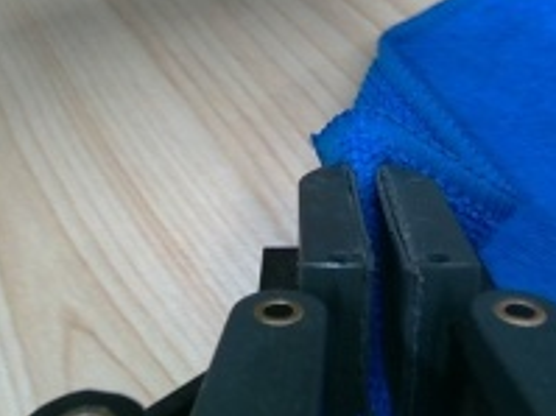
Query: camera distance: the surface at 342,43 less than the surface at 252,216?
Result: No.
Query: Please report the distance between the lens and the surface at 132,188. Round it. Tell me briefly.
Result: Looks like 0.17m.
Query: At what distance from the camera does the surface at 4,400 appear? Round it. Answer in a sentence.
Result: It's roughly 0.15m from the lens.
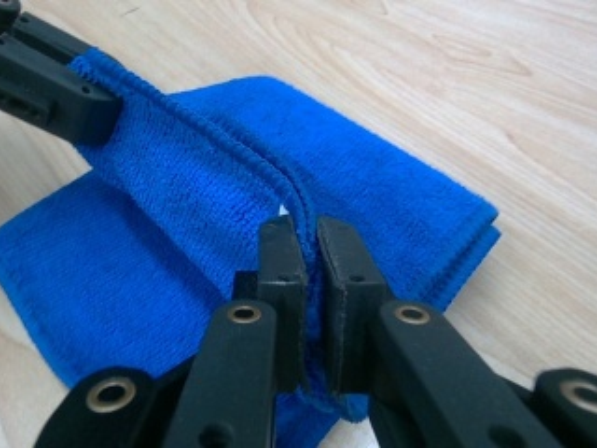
Query: camera distance: the surface at 493,346 less than the surface at 303,135?
Result: Yes.
Query: Please report the distance between the lens and the surface at 415,221. Round it. Tell me briefly.
Result: Looks like 0.14m.
Query: At what distance from the camera does the surface at 398,45 appear? Round it. Answer in a sentence.
Result: It's roughly 0.25m from the lens.
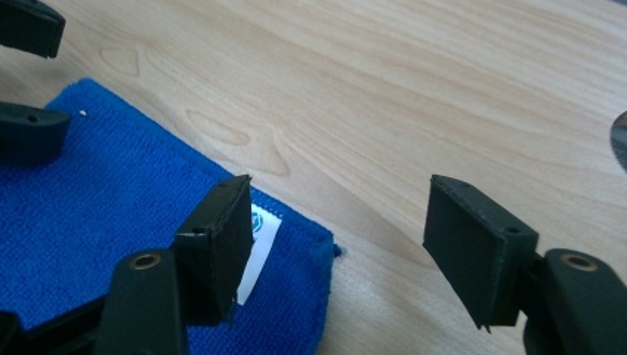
Query: Please report the distance between the lens and the surface at 567,136. Round it. Tell me briefly.
Result: Looks like 0.15m.
Query: At what distance from the camera does the surface at 432,271 appear? Round it. Answer in a sentence.
Result: It's roughly 0.12m from the lens.
